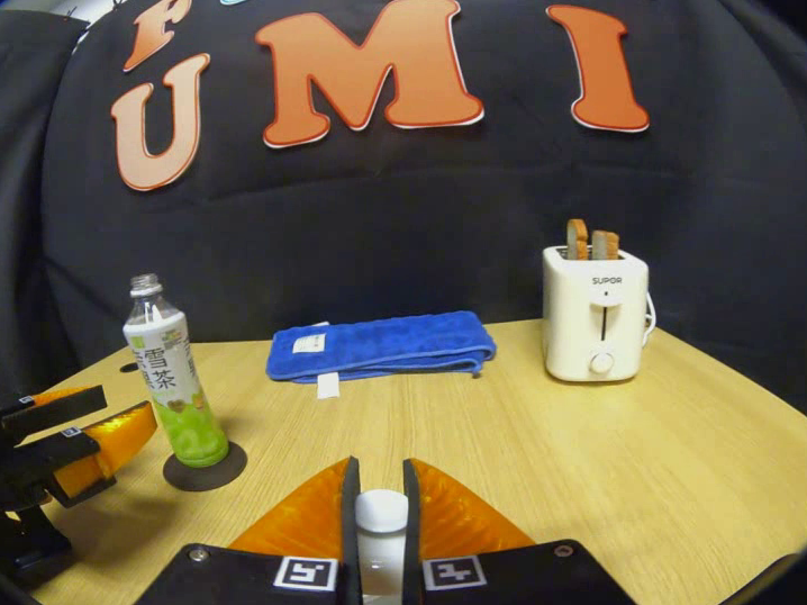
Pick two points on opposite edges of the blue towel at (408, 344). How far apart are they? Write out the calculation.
Real span ≈ 38.3 cm
Opposite edges: (270, 352), (491, 340)
Span in the image = √((491 - 270)² + (352 - 340)²) = 221 px
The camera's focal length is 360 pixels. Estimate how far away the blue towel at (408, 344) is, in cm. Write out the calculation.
Distance from the camera = focal length × real span / span in the image = 360 × 38.3 / 221 = 62.4 cm
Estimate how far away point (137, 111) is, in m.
0.58
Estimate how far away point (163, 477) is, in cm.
29.8
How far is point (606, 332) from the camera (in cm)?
37.5
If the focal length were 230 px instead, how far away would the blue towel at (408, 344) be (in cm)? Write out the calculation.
Distance from the camera = focal length × real span / span in the image = 230 × 38.3 / 221 = 39.9 cm
